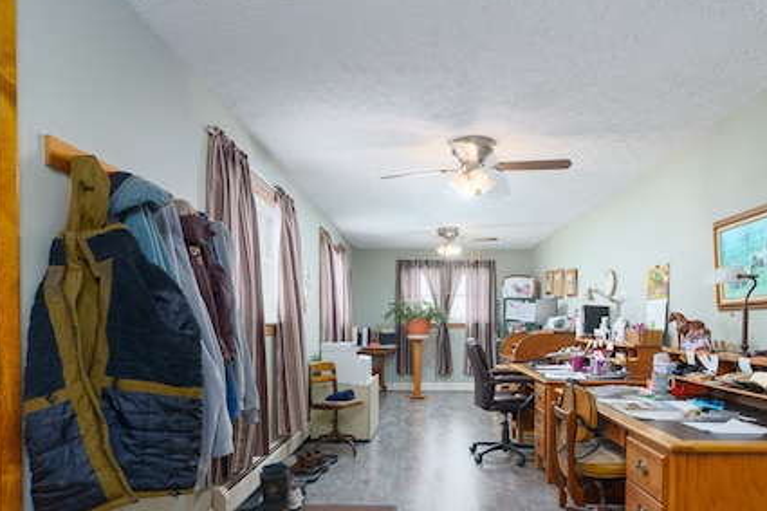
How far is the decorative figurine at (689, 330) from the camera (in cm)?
316.4
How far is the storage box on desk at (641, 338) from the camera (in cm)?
390.2
